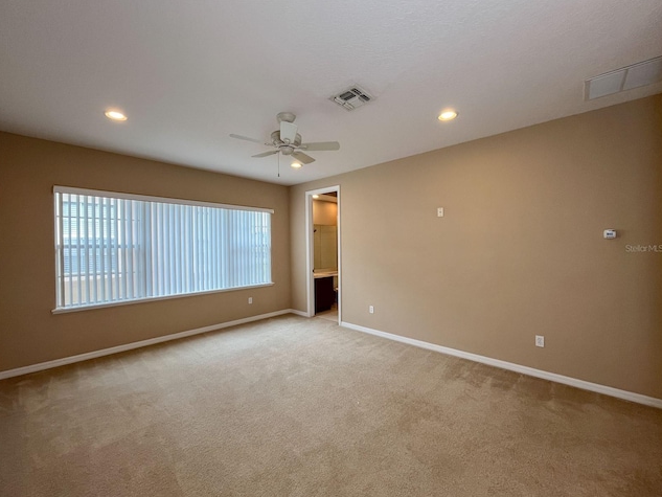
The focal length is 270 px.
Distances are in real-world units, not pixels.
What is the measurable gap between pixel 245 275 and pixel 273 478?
3.74 meters

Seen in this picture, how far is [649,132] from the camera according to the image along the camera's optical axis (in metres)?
2.33

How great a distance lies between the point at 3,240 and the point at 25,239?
6.2 inches

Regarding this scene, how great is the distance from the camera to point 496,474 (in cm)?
168

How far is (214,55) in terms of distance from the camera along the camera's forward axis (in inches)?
69.4

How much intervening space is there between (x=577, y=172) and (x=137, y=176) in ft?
17.1

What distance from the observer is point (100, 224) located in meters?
3.50

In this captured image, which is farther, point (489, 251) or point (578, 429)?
point (489, 251)

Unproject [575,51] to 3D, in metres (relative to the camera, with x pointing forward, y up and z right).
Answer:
(1.77, 1.27, 1.59)

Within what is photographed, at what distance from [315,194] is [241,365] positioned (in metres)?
3.27

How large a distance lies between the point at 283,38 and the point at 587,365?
3.76 metres

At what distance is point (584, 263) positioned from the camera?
263cm

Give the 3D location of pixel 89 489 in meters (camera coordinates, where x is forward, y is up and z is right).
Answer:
(1.59, -1.40, -1.40)

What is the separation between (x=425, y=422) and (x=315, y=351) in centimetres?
174

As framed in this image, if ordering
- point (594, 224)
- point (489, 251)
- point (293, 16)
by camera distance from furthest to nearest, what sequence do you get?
1. point (489, 251)
2. point (594, 224)
3. point (293, 16)

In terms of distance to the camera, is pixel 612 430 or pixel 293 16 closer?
pixel 293 16

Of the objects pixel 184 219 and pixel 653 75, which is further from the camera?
pixel 184 219

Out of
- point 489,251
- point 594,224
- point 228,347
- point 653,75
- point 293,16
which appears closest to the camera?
point 293,16

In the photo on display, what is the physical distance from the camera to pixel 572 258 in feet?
8.81

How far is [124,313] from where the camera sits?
12.1ft

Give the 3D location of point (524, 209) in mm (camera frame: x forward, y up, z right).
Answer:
(2948, 416, 2085)

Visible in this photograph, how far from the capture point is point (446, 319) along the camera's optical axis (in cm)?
355

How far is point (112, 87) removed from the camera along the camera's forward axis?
6.92 feet
